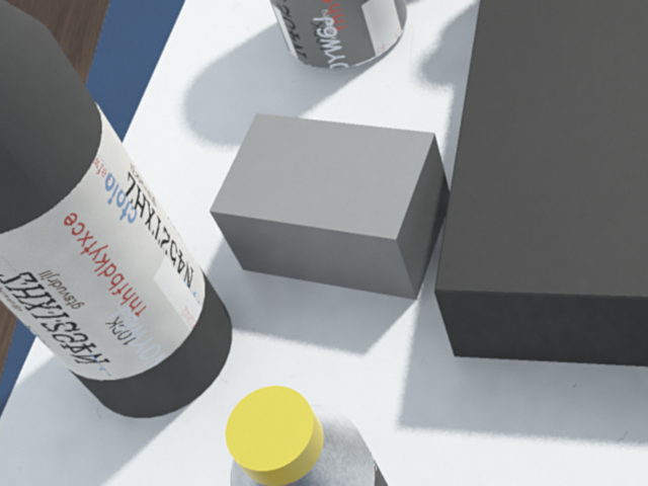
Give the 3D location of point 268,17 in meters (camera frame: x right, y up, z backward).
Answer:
(-0.034, 0.138, -0.622)

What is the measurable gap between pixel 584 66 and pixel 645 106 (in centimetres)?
3.7

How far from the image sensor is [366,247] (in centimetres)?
45.4

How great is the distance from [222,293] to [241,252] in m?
0.03

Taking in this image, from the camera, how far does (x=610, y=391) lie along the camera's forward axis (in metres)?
0.43

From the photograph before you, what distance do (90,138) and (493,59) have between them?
0.20 meters

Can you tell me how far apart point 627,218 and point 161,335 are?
201mm

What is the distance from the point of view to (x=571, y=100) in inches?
17.74

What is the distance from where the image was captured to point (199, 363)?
1.534ft

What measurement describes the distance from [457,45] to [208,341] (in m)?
0.23

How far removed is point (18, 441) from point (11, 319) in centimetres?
123.2

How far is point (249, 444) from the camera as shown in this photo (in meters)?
0.33

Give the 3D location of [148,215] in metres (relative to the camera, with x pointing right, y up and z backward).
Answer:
(-0.070, 0.011, -0.410)

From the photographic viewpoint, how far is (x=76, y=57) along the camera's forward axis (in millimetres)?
2010

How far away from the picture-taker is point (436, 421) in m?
0.44

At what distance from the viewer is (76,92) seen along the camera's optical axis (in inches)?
14.21

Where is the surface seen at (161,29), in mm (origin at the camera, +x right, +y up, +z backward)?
(-103, 135, -645)

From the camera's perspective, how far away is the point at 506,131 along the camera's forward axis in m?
0.45
